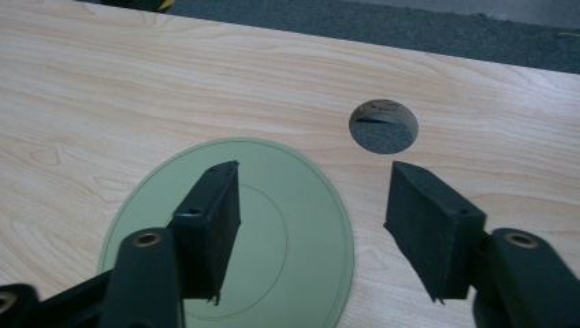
**How far is the point at [549, 170] from the plate at [274, 178]? (Unit: centimetres)**
I'd say 18.0 centimetres.

**which is deeper the point at [272, 71] or the plate at [274, 178]**
The point at [272, 71] sits farther back.

**If I'm looking through this camera, how far away is the point at [359, 90]? (Unit: centimetres)**
Approximately 23.9 centimetres.

